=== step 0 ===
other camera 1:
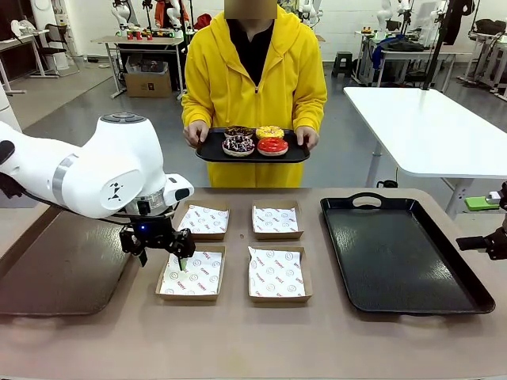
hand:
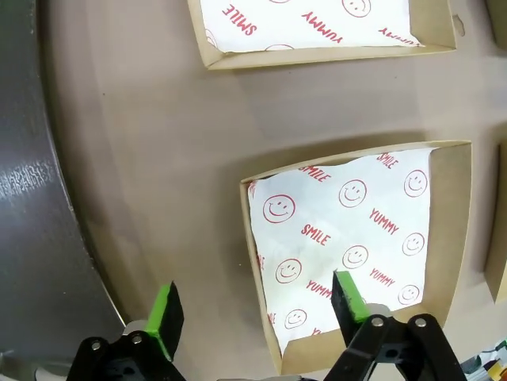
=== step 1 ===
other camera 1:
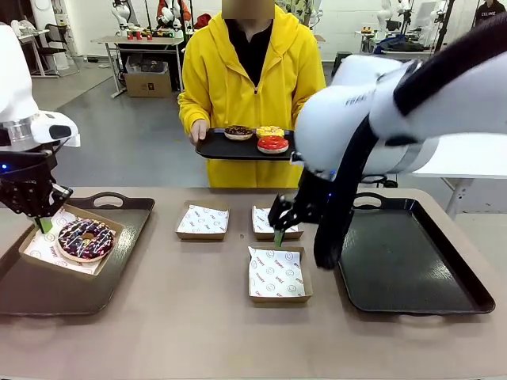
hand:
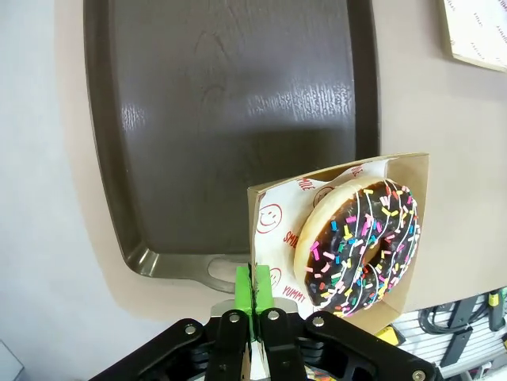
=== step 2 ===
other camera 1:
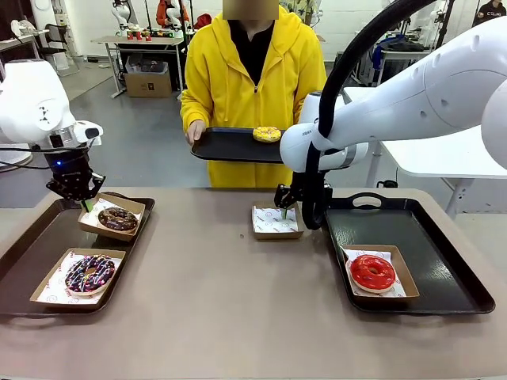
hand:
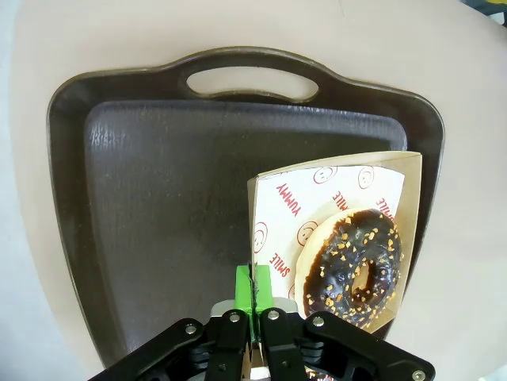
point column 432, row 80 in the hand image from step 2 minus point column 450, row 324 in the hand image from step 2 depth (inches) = -3.4
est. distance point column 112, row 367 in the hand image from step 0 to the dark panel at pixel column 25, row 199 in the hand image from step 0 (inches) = 5.3
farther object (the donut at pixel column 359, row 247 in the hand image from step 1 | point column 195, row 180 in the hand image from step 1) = point column 195, row 180 in the hand image from step 1
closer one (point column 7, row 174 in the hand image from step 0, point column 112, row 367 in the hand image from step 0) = point column 112, row 367 in the hand image from step 0
